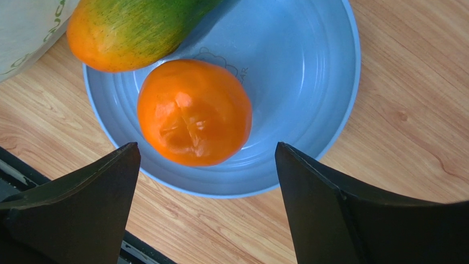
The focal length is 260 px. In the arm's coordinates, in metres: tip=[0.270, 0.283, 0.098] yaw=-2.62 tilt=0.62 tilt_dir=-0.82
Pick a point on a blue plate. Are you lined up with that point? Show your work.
Blue plate: pixel (278, 34)
Spot straight below the gripper: (210, 139)
Gap right in the image: about 0.043 m
Gap up in the image: about 0.064 m
Image right, in the arm's axes = (cos(yaw), sin(yaw)) = (cos(-2.62), sin(-2.62)) = (-0.867, -0.498)
Image up, in the arm's axes = (-sin(yaw), cos(yaw)) = (0.498, -0.867)
Move = gap right * image right + gap up * image up = 0.043 * (-0.867, -0.498) + 0.064 * (0.498, -0.867) = (-0.005, -0.077) m
Target = tip + move = (0.270, 0.283) + (-0.005, -0.077) = (0.265, 0.206) m
Distance to move = sqrt((-0.005)^2 + (-0.077)^2) = 0.077 m
Lined up (within 0.02 m)? 0.077 >= 0.02, so no
